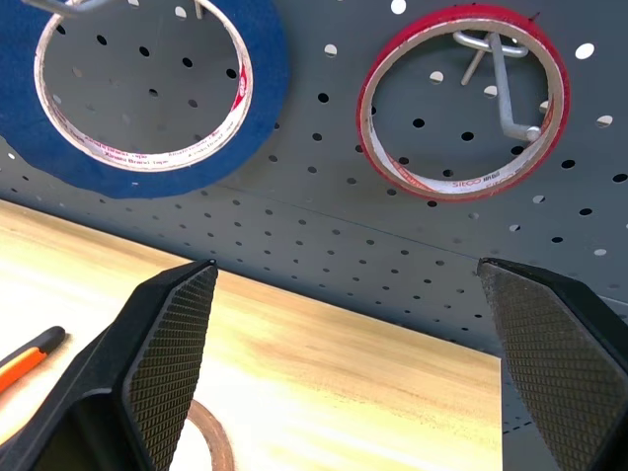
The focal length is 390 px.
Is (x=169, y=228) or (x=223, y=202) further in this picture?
(x=169, y=228)

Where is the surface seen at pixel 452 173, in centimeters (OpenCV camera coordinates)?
(7.2, -3.3, 20.4)

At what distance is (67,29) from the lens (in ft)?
0.637

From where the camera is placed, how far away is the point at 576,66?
15.1 cm

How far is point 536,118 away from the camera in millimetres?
170

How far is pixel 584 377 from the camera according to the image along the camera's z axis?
0.066m

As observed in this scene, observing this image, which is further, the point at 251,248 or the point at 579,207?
the point at 251,248

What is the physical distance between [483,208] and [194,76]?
6.73 inches

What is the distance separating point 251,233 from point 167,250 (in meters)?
0.097

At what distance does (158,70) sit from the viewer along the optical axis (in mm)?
201

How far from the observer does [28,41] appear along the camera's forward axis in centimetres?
18.1

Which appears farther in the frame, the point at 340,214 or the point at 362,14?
the point at 340,214

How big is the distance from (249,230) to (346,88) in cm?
13.8

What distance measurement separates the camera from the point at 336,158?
217 millimetres

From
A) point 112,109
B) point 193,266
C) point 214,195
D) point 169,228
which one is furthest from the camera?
point 169,228

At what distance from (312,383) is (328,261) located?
0.089 meters

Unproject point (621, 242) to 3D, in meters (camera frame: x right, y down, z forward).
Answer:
(0.168, 0.004, 0.213)

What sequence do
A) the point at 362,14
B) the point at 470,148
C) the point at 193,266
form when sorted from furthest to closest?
the point at 470,148, the point at 362,14, the point at 193,266

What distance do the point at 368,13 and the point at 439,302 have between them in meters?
0.207

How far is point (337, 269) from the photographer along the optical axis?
29.1 centimetres

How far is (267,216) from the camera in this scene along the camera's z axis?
0.889 ft

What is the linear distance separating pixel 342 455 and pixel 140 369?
22.8 centimetres

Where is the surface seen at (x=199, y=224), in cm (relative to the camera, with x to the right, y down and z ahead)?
(-8.7, -0.8, 29.6)
